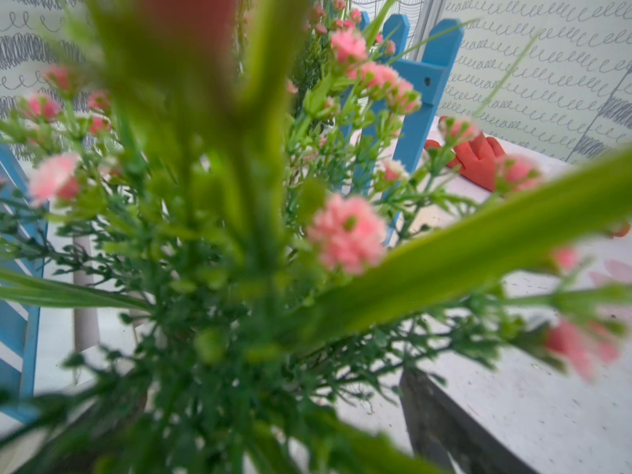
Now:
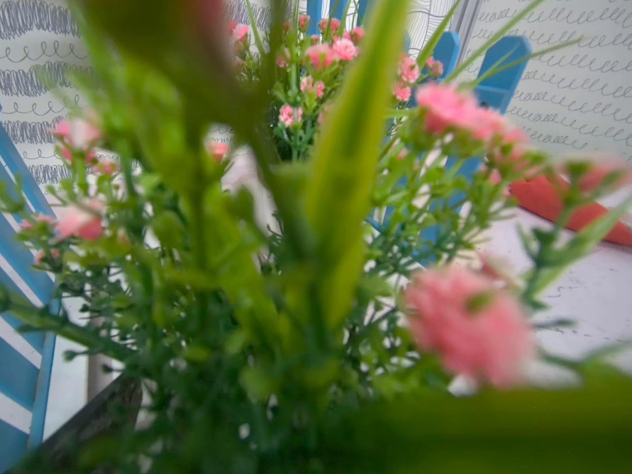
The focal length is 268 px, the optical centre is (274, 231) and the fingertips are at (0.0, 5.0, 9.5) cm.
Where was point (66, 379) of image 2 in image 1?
[54, 329]
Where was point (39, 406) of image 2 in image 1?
[29, 351]
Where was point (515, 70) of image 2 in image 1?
[450, 48]
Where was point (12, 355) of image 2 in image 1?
[1, 306]
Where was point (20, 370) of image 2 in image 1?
[9, 320]
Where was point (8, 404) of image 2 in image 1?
[0, 346]
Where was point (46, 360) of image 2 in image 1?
[33, 315]
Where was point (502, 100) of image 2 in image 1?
[441, 76]
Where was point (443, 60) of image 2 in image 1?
[394, 40]
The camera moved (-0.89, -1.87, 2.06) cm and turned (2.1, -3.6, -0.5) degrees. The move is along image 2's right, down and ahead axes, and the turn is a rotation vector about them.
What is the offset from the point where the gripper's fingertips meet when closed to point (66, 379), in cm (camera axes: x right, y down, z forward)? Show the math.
Same point in image 1: (54, 329)
Lens distortion: small
Corrected for the turn = (54, 329) rotated by (-2.1, 3.6, 0.5) degrees = (77, 333)
Shift in y = 333 - 379 = -46 px
Pixels from centre = 333 - 231 = 102 px
Depth = (focal length * move down - pixels from centre * move ahead) / shift = (268 * (-1.87) - 102 * 2.06) / (-46) = (-501.16 - 210.12) / (-46) = -711.28 / (-46) = 15.5 cm
Right of the camera ≈ -12.0 cm
Down from the camera ≈ 8.0 cm
From the fingertips = (right, down, depth) - fingertips = (-12.0, 8.0, 15.5) - (0.0, 5.0, 9.5) = (-12.0, 3.0, 6.0) cm
Between the fingers? no
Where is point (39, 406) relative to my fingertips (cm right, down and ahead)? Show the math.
Same point in image 1: (29, 351)
Lens distortion: small
Corrected for the turn = (29, 351) rotated by (-2.1, 3.6, 0.5) degrees = (54, 354)
Shift in y = 354 - 406 = -52 px
Pixels from centre = 354 - 231 = 123 px
Depth = (focal length * move down - pixels from centre * move ahead) / shift = (268 * (-1.87) - 123 * 2.06) / (-52) = (-501.16 - 253.38) / (-52) = -754.54 / (-52) = 14.5 cm
Right of the camera ≈ -12.7 cm
Down from the camera ≈ 8.9 cm
From the fingertips = (right, down, depth) - fingertips = (-12.7, 8.9, 14.5) - (0.0, 5.0, 9.5) = (-12.7, 3.9, 5.0) cm
Between the fingers? no
